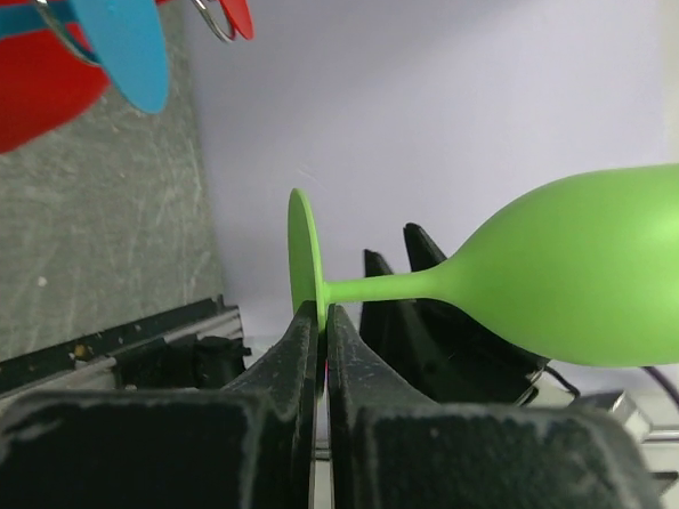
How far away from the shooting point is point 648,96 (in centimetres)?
78.5

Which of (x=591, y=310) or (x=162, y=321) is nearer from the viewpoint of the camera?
(x=591, y=310)

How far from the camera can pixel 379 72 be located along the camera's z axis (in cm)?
85.8

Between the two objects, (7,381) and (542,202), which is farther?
(7,381)

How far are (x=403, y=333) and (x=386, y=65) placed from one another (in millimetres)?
712

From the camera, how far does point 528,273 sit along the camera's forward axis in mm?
155

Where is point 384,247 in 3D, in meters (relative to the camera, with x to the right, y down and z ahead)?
(0.087, -0.014, 0.877)

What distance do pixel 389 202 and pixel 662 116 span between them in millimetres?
495

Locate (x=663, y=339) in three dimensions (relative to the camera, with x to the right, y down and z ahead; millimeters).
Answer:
(112, 29, 156)

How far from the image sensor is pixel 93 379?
0.538 meters

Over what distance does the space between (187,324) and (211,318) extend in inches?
2.94

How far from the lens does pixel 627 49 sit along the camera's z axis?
2.568ft

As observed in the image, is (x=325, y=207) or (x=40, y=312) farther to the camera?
(x=325, y=207)

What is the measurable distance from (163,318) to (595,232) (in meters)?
0.664

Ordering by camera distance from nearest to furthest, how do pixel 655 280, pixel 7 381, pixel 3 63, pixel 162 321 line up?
pixel 655 280, pixel 3 63, pixel 7 381, pixel 162 321

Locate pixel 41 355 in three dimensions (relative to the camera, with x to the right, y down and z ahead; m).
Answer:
(-0.333, 0.113, 0.484)

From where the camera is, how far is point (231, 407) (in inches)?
1.44

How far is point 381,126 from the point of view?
86.3 cm

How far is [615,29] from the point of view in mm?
783

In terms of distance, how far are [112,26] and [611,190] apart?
0.178 metres

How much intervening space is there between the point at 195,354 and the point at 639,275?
57.3 centimetres

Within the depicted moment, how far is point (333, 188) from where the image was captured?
0.888m

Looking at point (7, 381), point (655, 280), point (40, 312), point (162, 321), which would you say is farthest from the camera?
point (162, 321)
